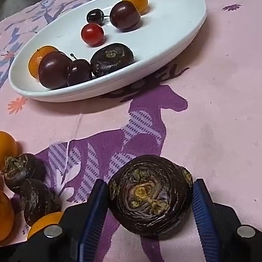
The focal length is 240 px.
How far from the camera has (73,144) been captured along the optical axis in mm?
202

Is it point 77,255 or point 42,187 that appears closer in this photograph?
point 77,255

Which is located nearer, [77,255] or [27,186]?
[77,255]

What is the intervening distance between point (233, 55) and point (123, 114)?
11.6 centimetres

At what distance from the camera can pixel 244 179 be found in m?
0.133

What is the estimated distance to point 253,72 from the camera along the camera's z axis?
7.28 inches

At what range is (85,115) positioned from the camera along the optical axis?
220mm

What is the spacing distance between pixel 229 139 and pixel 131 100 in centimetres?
9.4

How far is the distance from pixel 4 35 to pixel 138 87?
49.9 centimetres

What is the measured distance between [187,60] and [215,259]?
0.191 metres

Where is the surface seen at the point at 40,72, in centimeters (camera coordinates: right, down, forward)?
(-9.5, -6.0, 23.7)

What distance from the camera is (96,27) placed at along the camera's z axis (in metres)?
0.287

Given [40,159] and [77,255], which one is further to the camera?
[40,159]

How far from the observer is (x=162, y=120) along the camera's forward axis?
0.613 ft

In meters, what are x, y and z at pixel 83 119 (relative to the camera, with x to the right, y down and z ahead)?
(-0.043, -0.010, 0.217)

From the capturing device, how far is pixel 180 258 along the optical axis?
0.119 metres

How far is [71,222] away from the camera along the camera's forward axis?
0.085 m

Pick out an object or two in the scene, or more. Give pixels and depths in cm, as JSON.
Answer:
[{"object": "dark purple fruit", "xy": [150, 196], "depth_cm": 11.4}]
